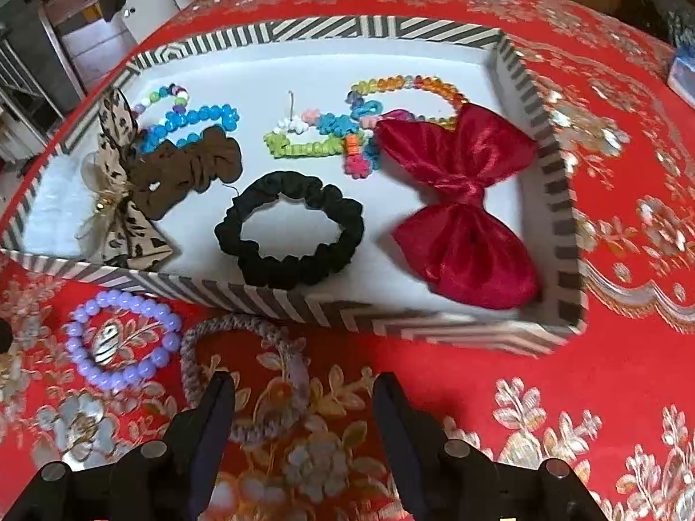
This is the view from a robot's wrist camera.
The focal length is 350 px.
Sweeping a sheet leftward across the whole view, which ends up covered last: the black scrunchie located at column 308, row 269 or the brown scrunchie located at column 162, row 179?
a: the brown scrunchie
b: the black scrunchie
a: the brown scrunchie
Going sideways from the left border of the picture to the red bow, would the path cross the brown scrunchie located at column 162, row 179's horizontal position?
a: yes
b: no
a: yes
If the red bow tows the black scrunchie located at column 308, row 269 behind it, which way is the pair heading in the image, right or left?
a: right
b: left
a: right
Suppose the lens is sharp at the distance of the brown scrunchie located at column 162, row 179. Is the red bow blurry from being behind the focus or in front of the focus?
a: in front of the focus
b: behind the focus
a: in front of the focus
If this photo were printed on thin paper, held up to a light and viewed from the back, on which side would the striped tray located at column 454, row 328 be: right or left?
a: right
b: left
b: left
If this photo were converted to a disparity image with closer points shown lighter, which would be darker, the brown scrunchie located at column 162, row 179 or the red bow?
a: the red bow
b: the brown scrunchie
b: the brown scrunchie
